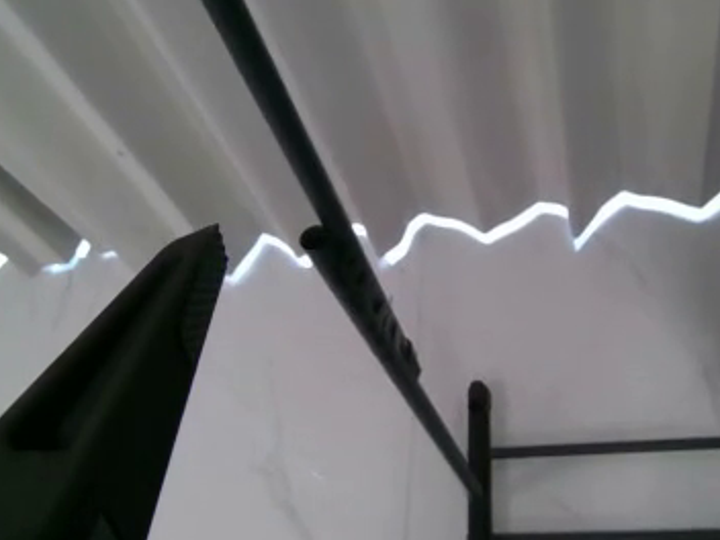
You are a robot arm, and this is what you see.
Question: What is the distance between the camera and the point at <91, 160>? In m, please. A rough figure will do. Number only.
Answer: 1.31

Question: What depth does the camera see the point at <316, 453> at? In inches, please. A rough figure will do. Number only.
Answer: 49

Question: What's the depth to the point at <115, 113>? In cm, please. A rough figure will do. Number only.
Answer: 118

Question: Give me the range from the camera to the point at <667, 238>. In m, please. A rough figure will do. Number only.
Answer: 1.24

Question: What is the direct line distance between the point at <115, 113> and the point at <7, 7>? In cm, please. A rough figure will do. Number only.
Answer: 22

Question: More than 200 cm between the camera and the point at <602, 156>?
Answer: No.

